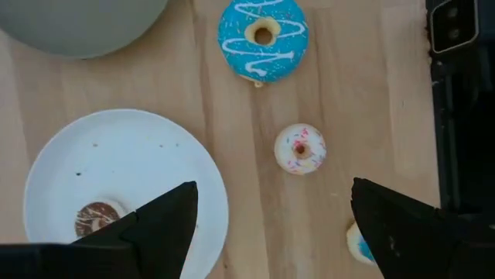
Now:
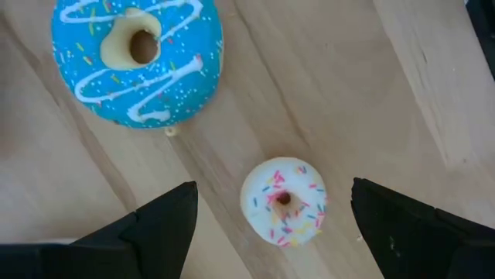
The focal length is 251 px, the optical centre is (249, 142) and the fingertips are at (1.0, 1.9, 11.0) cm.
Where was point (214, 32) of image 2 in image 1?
[304, 44]
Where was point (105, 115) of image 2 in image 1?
[231, 61]
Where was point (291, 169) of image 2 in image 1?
[313, 131]
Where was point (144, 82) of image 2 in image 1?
[261, 53]
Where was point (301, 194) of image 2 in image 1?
[313, 147]
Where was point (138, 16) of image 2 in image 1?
[271, 21]
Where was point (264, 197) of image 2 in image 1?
[293, 140]
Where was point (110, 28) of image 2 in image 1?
[254, 21]
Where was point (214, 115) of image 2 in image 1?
[280, 89]
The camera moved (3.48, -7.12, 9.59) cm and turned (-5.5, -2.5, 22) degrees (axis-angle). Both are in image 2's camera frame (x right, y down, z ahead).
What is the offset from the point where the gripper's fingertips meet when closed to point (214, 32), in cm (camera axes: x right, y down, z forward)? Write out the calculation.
Match in image 1: (304, 44)
Lens distortion: small
Corrected for the turn = (304, 44) rotated by (5.5, 2.5, -22) degrees = (270, -2)
Disparity in x = 270 - 214 = 56 px
Pixels from centre = 270 - 249 = 21 px
Depth = (focal length * move right - pixels from centre * move ahead) / disparity = (251 * 3.48 - 21 * 9.59) / 56 = (873.48 - 201.39) / 56 = 672.09 / 56 = 12.0 cm
Right of the camera = (x - centre x) * depth / focal length = (214 - 249) * 12.0 / 251 = -1.7 cm
Down from the camera = (y - centre y) * depth / focal length = (32 - 142) * 12.0 / 251 = -5.3 cm
From the fingertips = (right, down, depth) - fingertips = (-1.7, -5.3, 12.0) - (1.0, 1.9, 11.0) = (-2.7, -7.2, 1.0) cm
Between the fingers? no
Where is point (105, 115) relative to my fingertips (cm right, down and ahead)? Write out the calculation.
Match in image 1: (231, 61)
Lens distortion: small
Corrected for the turn = (231, 61) rotated by (5.5, 2.5, -22) degrees = (207, 46)
Disparity in x = 207 - 105 = 102 px
Pixels from centre = 207 - 249 = -42 px
Depth = (focal length * move right - pixels from centre * move ahead) / disparity = (251 * 3.48 - (-42) * 9.59) / 102 = (873.48 - (-402.78)) / 102 = 1276.26 / 102 = 12.5 cm
Right of the camera = (x - centre x) * depth / focal length = (105 - 249) * 12.5 / 251 = -7.2 cm
Down from the camera = (y - centre y) * depth / focal length = (115 - 142) * 12.5 / 251 = -1.3 cm
From the fingertips = (right, down, depth) - fingertips = (-7.2, -1.3, 12.5) - (1.0, 1.9, 11.0) = (-8.2, -3.2, 1.5) cm
Between the fingers? no
